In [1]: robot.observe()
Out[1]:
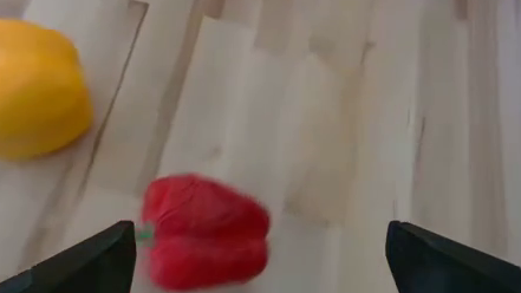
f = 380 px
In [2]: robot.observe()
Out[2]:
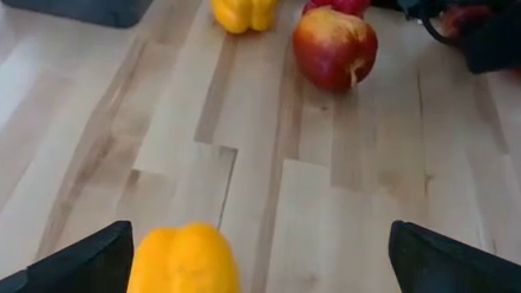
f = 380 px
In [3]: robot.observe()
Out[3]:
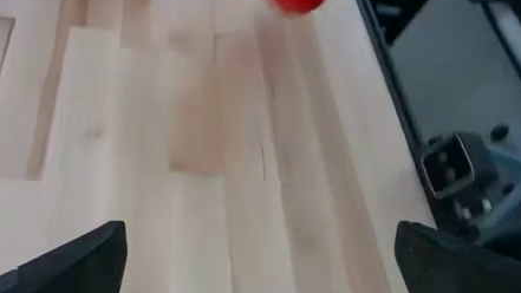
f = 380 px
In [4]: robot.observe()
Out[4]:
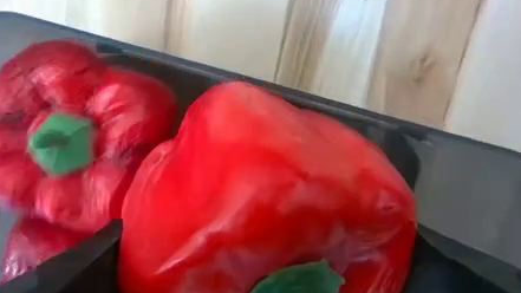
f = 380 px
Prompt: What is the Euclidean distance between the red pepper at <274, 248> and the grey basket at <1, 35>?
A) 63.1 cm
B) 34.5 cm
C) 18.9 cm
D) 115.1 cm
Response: C

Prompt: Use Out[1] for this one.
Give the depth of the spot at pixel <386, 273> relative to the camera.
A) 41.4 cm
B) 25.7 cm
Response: B

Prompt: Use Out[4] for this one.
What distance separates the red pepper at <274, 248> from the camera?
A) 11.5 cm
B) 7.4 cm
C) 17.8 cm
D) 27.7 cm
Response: B

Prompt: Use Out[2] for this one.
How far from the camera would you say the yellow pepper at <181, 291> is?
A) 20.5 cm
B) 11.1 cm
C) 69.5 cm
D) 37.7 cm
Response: A

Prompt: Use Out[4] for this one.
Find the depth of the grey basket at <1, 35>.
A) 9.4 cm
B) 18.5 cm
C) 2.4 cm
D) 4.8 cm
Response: B

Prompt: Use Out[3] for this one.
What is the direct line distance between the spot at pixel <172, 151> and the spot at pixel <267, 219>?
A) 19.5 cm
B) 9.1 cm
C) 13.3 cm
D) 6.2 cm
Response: B

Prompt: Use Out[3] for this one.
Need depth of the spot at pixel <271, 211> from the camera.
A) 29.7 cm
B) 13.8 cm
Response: A

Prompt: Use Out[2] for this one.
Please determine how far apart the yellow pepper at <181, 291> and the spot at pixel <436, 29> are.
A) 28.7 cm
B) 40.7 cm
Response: B

